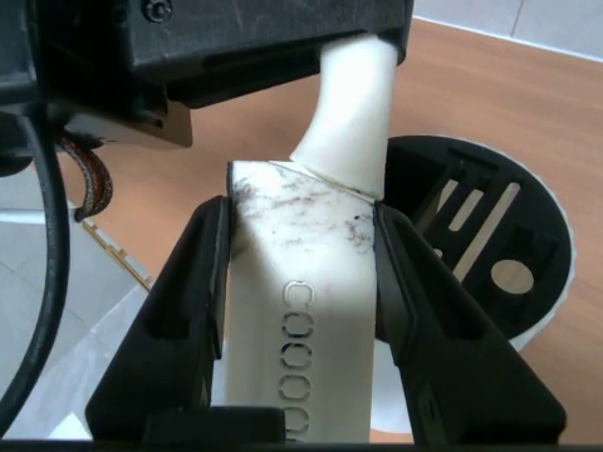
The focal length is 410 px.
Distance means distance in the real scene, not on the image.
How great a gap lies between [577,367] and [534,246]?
23.5cm

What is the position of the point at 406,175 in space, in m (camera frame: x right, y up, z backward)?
(0.068, 0.033, -0.274)

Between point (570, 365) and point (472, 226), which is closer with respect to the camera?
point (472, 226)

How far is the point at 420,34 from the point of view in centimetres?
71.0

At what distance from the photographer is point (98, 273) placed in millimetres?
1198

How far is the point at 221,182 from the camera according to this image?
0.579 m

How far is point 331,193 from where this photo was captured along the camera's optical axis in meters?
0.123

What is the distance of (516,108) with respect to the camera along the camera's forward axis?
598mm

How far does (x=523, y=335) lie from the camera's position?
0.198m

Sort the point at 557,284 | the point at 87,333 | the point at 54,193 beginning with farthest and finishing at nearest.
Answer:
the point at 87,333, the point at 557,284, the point at 54,193

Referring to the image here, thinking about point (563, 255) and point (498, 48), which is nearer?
point (563, 255)

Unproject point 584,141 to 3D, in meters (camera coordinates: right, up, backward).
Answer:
(0.358, 0.108, -0.546)

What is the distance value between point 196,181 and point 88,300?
86.4cm

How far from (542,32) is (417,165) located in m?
0.491

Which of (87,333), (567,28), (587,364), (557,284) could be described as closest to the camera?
(557,284)

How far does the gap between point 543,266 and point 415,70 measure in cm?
53.4

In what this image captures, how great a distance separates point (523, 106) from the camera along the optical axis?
59.7 centimetres

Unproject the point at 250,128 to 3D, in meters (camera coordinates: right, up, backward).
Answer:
(-0.082, 0.155, -0.649)

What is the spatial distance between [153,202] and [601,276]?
53.9 centimetres

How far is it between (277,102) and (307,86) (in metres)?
0.061

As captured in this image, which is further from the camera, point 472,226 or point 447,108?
point 447,108

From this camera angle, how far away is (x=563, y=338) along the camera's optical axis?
0.404 m

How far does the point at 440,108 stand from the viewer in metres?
0.624
